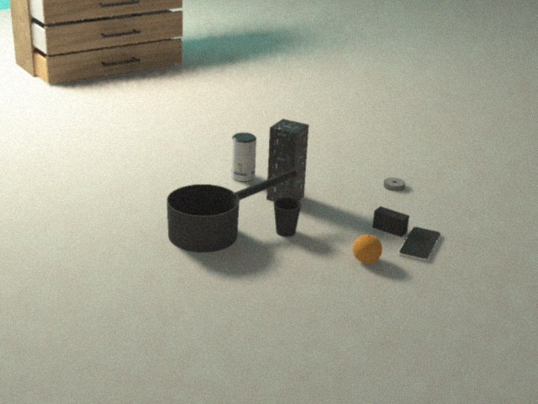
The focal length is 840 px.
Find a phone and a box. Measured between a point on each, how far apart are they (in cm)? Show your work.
Phone: pixel (419, 244), depth ≈ 199.1 cm
Box: pixel (287, 158), depth ≈ 210.8 cm
Difference across the image ≈ 37.5 cm
Depth difference = 210.8 − 199.1 = 11.7 cm
Distance = √(difference across the image² + depth difference²) = √(37.5² + 11.7²) = 39.3 cm
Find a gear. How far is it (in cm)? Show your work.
Pixel: (394, 184)
Edges: (383, 184), (404, 184)
Apparent size = 404 − 383 = 21 px
True size ≈ 5.7 cm
Depth = focal length × true size / apparent size = 840 × 5.7 / 21 = 228.0 cm
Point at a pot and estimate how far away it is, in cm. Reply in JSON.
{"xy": [210, 203], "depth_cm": 205.5}
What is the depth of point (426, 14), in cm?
405.8
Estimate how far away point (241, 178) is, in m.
2.270
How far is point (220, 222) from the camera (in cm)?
190.8
